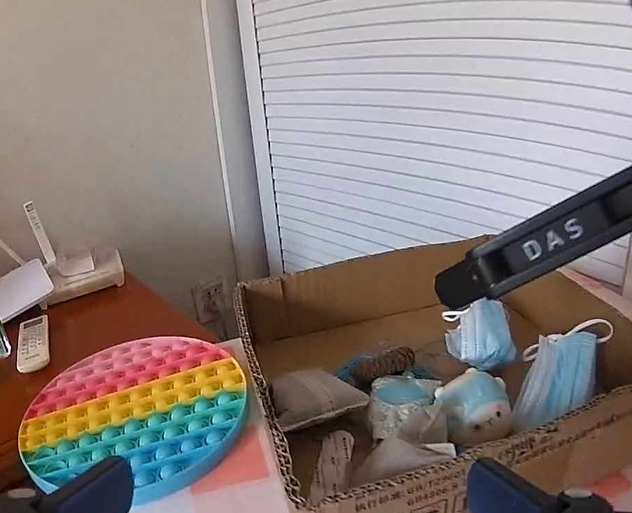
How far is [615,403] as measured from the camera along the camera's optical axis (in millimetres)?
241

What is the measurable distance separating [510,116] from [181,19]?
0.63 m

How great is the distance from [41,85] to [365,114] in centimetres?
54.0

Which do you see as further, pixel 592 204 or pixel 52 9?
pixel 52 9

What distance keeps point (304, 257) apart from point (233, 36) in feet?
1.53

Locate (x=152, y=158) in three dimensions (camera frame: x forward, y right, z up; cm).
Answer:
(92.7, -30.4, 19.1)

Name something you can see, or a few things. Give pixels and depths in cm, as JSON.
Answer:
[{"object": "blue face mask", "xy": [481, 335], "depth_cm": 35.6}, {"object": "blue plush toy", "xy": [479, 407], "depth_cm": 28.5}, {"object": "open cardboard box", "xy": [548, 462], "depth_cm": 24.1}, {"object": "round rainbow pop-it mat", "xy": [137, 407], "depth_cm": 37.7}, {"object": "grey pouch", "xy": [317, 398], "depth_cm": 31.8}]

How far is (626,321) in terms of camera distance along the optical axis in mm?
313

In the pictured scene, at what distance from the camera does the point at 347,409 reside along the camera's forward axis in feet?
1.04

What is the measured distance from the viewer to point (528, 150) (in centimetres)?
58.8

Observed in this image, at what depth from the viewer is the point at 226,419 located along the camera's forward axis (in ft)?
1.19

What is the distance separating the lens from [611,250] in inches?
21.03

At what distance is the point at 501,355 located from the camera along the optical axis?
35.0cm

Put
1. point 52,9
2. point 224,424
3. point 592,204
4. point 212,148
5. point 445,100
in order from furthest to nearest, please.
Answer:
point 212,148, point 52,9, point 445,100, point 224,424, point 592,204

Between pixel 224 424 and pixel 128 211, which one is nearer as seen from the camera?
pixel 224 424

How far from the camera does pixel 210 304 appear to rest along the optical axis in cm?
109.4

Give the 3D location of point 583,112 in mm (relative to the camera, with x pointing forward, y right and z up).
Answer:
(514, 300, 173)

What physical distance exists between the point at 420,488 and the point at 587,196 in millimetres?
148
